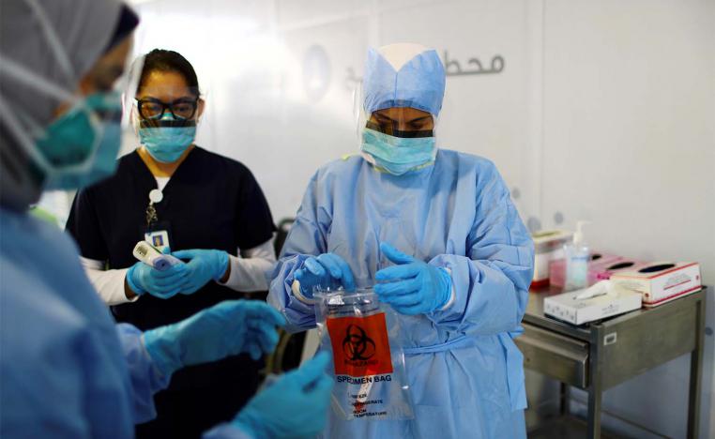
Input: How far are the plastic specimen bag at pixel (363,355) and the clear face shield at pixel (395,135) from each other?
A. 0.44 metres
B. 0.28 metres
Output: A
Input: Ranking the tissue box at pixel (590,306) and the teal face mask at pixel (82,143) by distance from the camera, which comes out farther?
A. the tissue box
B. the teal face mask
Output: A
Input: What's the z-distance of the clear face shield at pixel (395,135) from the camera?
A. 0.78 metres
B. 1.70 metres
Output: B
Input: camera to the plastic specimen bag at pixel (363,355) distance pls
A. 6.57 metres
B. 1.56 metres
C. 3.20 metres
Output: B
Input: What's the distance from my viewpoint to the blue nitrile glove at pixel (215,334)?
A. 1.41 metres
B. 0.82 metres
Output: A
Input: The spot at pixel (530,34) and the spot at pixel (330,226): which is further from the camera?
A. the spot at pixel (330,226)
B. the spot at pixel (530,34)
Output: B
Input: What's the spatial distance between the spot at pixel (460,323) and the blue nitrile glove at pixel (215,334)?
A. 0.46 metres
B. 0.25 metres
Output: A
